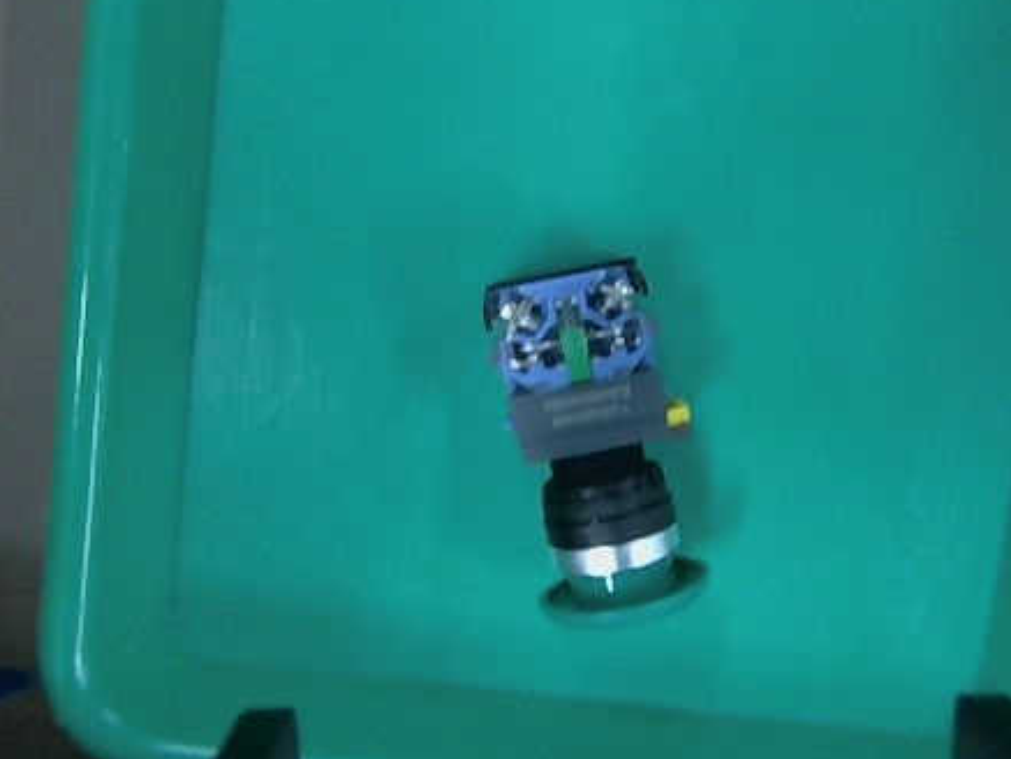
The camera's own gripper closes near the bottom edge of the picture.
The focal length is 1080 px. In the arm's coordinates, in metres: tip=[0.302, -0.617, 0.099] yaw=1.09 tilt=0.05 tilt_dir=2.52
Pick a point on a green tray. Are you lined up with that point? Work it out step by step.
Green tray: pixel (896, 65)
Spot straight below the gripper: (593, 586)
Offset right in the image ≈ 0.072 m
Offset up in the image ≈ 0.113 m
Image right, in the arm's axes = (cos(yaw), sin(yaw)) = (cos(1.09), sin(1.09)) = (0.462, 0.887)
Image up, in the arm's axes = (-sin(yaw), cos(yaw)) = (-0.887, 0.462)
Move = offset right · image right + offset up · image up = 0.072 · (0.462, 0.887) + 0.113 · (-0.887, 0.462) = (-0.067, 0.116) m
New position = tip + move = (0.302, -0.617) + (-0.067, 0.116) = (0.235, -0.501) m
Distance to move = √((-0.067)² + 0.116²) = 0.134 m
Lined up (within 0.02 m)? 0.134 ≥ 0.02, so no
